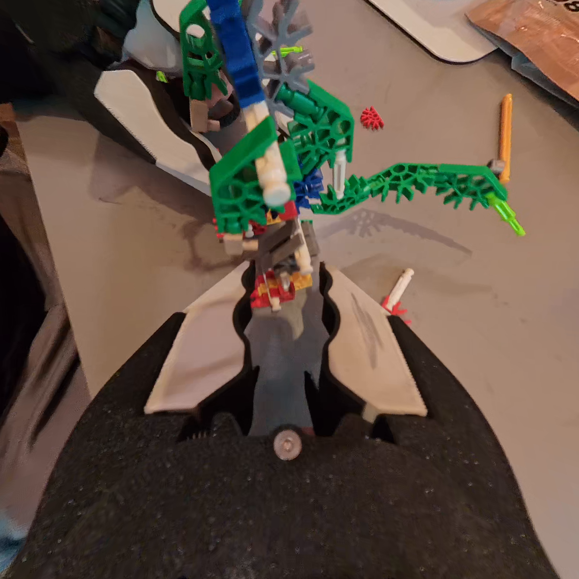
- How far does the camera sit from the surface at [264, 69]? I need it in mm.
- approximately 68 mm
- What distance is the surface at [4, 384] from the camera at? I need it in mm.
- approximately 231 mm
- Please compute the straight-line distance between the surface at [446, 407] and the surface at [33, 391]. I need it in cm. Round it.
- approximately 35 cm
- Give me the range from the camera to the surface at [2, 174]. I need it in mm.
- approximately 339 mm
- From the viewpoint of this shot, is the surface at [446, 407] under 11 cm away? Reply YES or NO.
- YES
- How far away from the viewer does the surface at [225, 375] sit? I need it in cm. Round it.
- approximately 7 cm
